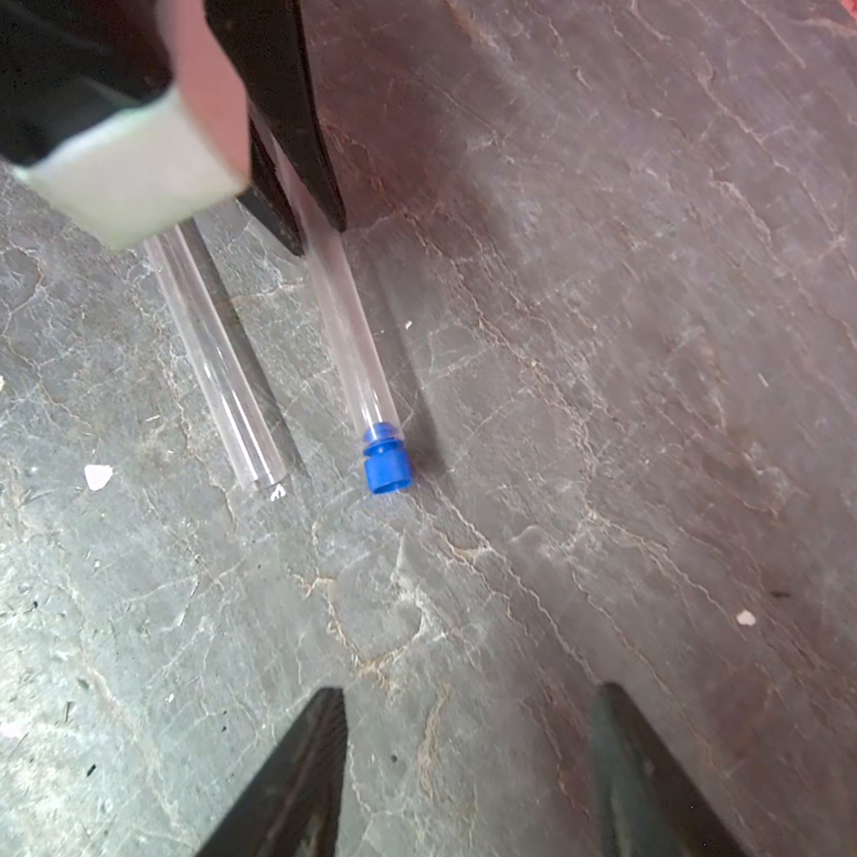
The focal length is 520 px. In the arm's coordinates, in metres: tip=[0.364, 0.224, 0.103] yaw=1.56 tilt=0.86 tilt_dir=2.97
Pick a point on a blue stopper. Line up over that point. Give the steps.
Blue stopper: at (390, 472)
Spot straight below the gripper: (418, 694)
Error right in the picture ≈ -0.014 m
Error up in the picture ≈ 0.065 m
Picture right, in the arm's axes = (cos(yaw), sin(yaw)) = (cos(1.56), sin(1.56)) = (0.011, 1.000)
Picture up, in the arm's axes = (-sin(yaw), cos(yaw)) = (-1.000, 0.011)
Move = error right × picture right + error up × picture up = -0.014 × (0.011, 1.000) + 0.065 × (-1.000, 0.011) = (-0.065, -0.013) m
Goal = tip + move = (0.364, 0.224) + (-0.065, -0.013) = (0.299, 0.211) m
Length of the move = √((-0.065)² + (-0.013)²) = 0.066 m
Lined up before the move (within 0.02 m)? 0.066 ≥ 0.02, so no
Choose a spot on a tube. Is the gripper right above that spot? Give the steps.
Tube: at (173, 249)
Spot straight below the gripper: (418, 694)
Error right in the picture ≈ -0.103 m
Error up in the picture ≈ 0.147 m
Picture right, in the arm's axes = (cos(yaw), sin(yaw)) = (cos(1.56), sin(1.56)) = (0.011, 1.000)
Picture up, in the arm's axes = (-sin(yaw), cos(yaw)) = (-1.000, 0.011)
Move = error right × picture right + error up × picture up = -0.103 × (0.011, 1.000) + 0.147 × (-1.000, 0.011) = (-0.148, -0.101) m
Goal = tip + move = (0.364, 0.224) + (-0.148, -0.101) = (0.216, 0.123) m
Length of the move = √((-0.148)² + (-0.101)²) = 0.179 m
Lined up (within 0.02 m)? 0.179 ≥ 0.02, so no
